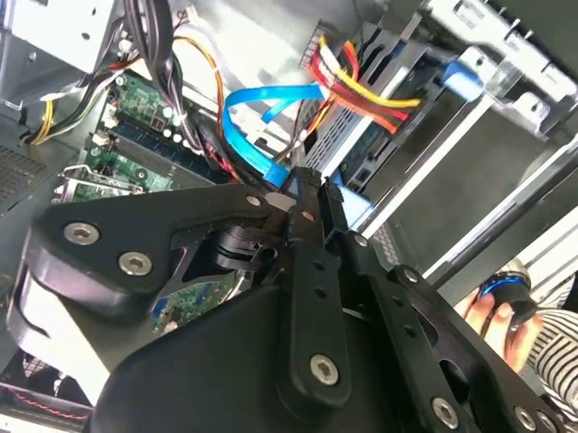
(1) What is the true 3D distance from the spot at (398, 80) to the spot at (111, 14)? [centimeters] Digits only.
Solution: 12.2
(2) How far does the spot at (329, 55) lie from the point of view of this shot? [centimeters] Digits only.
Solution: 16.2
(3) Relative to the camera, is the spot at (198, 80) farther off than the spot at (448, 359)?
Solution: yes
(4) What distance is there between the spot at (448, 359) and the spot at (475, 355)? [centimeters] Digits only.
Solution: 0.8
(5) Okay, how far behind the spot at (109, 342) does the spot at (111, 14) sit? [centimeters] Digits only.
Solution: 7.4
